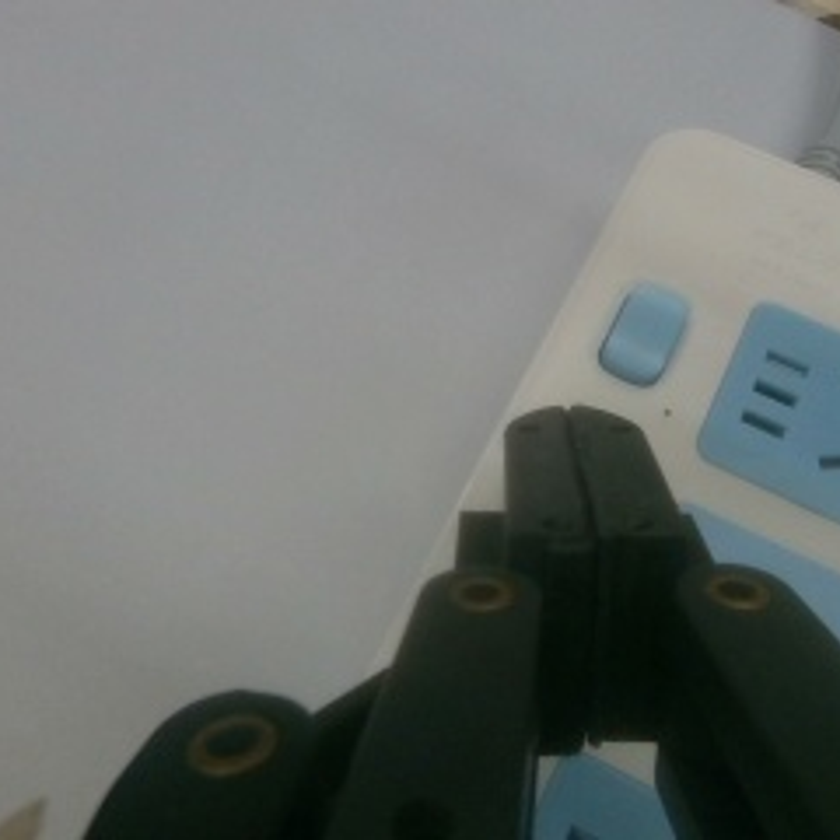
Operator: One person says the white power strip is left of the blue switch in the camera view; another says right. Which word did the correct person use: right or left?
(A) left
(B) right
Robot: (B) right
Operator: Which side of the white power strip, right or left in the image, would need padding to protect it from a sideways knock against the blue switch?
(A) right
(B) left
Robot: (B) left
